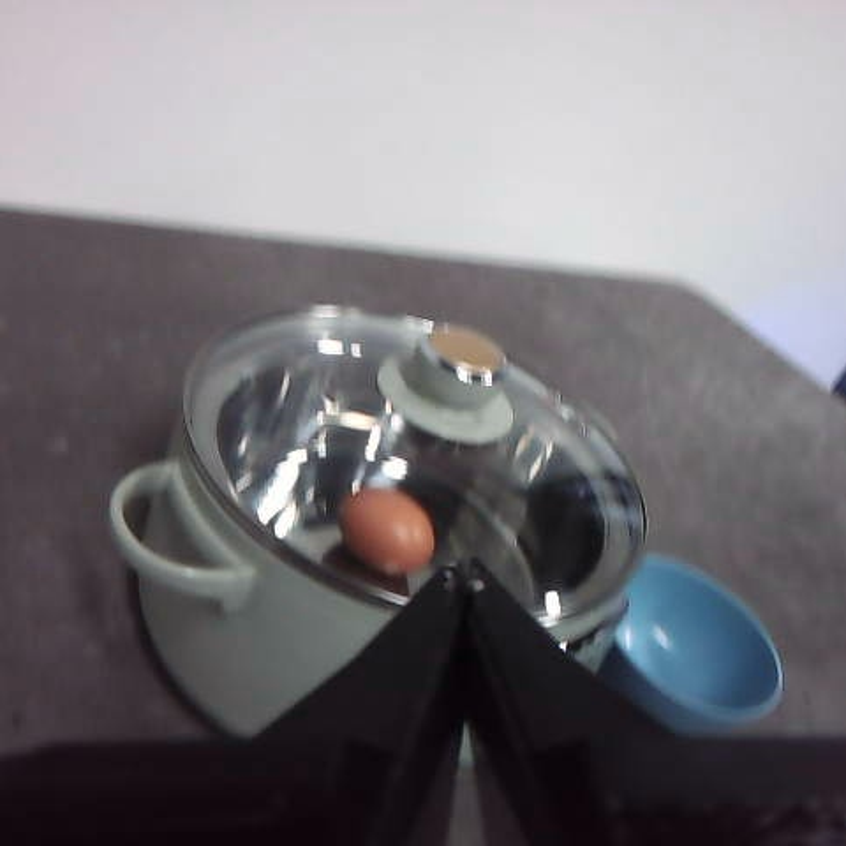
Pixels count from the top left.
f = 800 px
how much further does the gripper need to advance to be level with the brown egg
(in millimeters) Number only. 267
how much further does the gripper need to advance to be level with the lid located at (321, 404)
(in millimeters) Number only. 328
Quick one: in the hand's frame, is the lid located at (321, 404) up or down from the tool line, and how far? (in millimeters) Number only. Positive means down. 81
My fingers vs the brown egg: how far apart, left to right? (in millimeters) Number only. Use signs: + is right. -40
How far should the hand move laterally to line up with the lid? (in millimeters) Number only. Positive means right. -82
